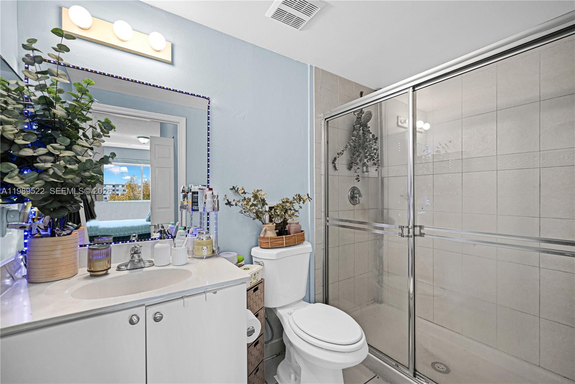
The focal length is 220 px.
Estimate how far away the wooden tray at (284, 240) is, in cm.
165.5
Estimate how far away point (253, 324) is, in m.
1.05
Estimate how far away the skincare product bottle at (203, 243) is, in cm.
125.6
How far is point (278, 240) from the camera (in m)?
1.61
